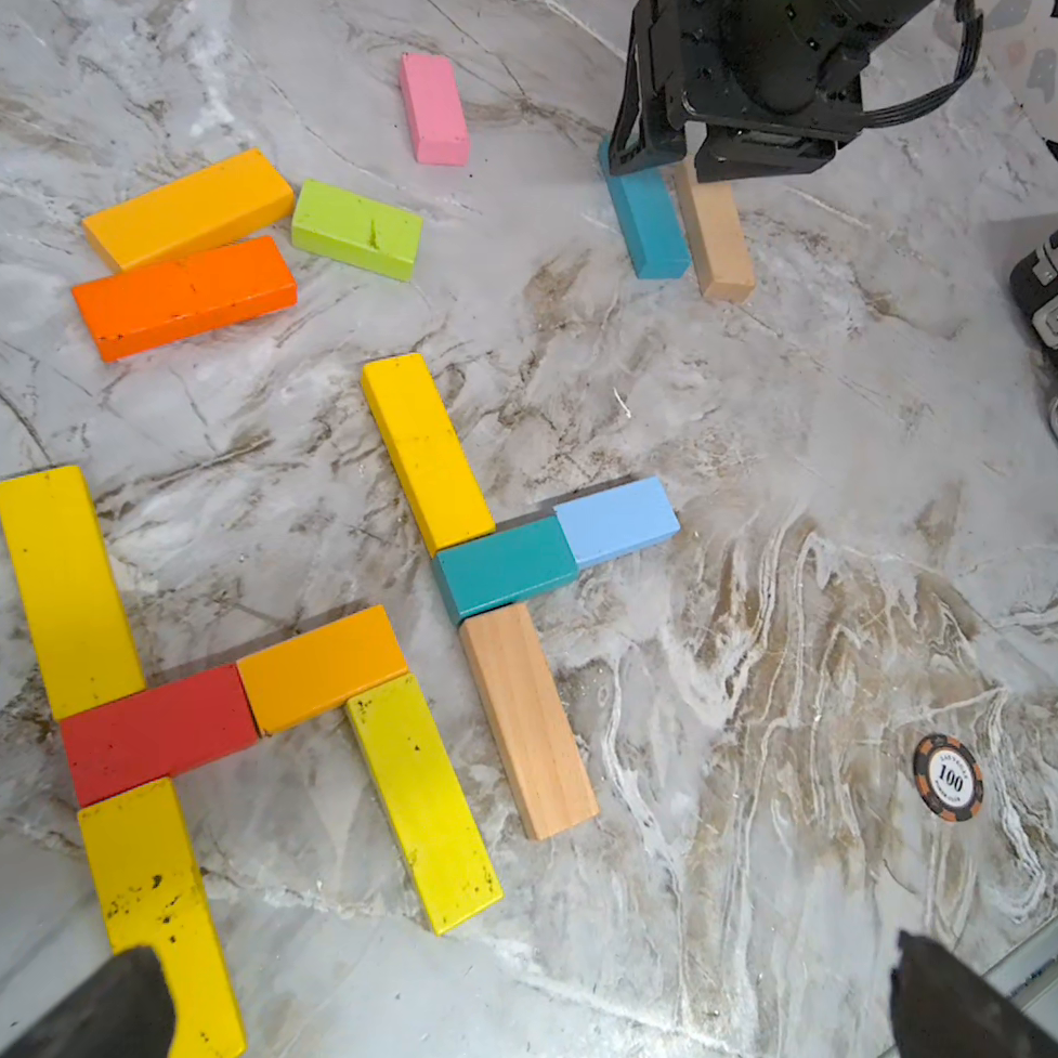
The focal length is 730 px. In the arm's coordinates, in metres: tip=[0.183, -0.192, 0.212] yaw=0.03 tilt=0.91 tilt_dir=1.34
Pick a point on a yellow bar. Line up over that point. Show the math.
Yellow bar: pixel (427, 451)
Where the gripper would land: (361, 925)
Gap right in the picture ≈ 0.012 m
Gap up in the picture ≈ 0.182 m
Picture right, in the arm's axes = (cos(yaw), sin(yaw)) = (cos(0.03), sin(0.03)) = (1.000, 0.030)
Picture up, in the arm's axes = (-sin(yaw), cos(yaw)) = (-0.030, 1.000)
Move = gap right × picture right + gap up × picture up = 0.012 × (1.000, 0.030) + 0.182 × (-0.030, 1.000) = (0.007, 0.182) m
New position = tip + move = (0.183, -0.192) + (0.007, 0.182) = (0.190, -0.010) m
Length of the move = √(0.007² + 0.182²) = 0.182 m
Lined up before moving (within 0.02 m)? 0.182 ≥ 0.02, so no
